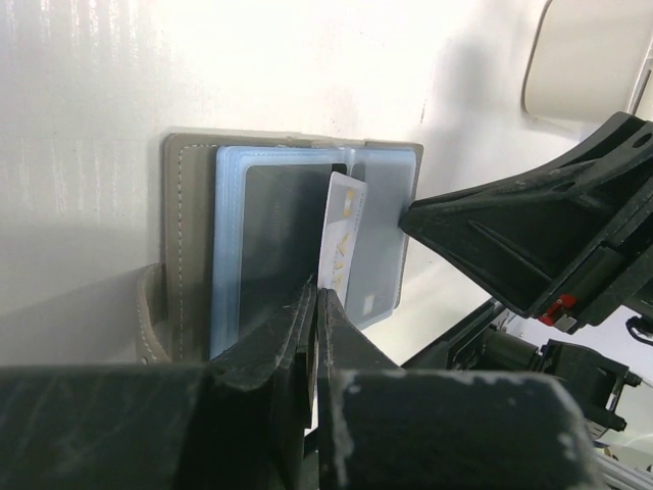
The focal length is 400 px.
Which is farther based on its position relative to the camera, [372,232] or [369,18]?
[372,232]

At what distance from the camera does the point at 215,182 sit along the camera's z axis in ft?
0.419

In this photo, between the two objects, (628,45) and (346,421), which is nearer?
(346,421)

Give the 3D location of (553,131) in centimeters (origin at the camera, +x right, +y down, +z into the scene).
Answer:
(26.0, -13.3, 45.5)

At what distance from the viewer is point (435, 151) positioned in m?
0.250

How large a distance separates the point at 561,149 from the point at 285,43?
1.632 ft

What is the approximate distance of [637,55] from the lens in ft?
0.912

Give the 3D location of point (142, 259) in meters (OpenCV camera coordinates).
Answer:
(-0.058, 0.004, 0.124)

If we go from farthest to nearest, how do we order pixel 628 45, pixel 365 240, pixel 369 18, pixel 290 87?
pixel 628 45 > pixel 365 240 > pixel 369 18 > pixel 290 87

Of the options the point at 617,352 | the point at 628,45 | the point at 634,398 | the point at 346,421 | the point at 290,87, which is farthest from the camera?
the point at 617,352

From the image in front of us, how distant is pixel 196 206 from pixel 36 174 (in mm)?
45

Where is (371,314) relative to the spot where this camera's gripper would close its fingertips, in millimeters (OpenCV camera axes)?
(29, 23, 80)

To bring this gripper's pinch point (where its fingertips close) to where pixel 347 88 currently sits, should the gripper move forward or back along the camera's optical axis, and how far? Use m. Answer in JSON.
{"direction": "forward", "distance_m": 0.021}

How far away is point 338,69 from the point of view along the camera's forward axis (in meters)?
0.163

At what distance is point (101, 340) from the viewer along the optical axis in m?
0.122

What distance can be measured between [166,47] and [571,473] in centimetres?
12.5

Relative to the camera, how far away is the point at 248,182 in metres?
0.134

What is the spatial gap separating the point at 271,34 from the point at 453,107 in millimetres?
153

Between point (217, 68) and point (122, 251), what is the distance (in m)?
0.063

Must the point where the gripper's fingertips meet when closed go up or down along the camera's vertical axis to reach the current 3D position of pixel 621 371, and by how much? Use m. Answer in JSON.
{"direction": "down", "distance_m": 0.106}

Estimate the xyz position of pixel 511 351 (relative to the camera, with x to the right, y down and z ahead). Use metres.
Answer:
(0.211, 0.121, 0.455)

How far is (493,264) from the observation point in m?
0.204

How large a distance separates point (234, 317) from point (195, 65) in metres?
0.086

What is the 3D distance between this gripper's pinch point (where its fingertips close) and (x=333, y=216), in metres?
0.028

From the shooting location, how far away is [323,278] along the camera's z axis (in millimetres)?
153

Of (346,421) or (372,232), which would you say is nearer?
(346,421)

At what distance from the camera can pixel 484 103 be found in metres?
0.285
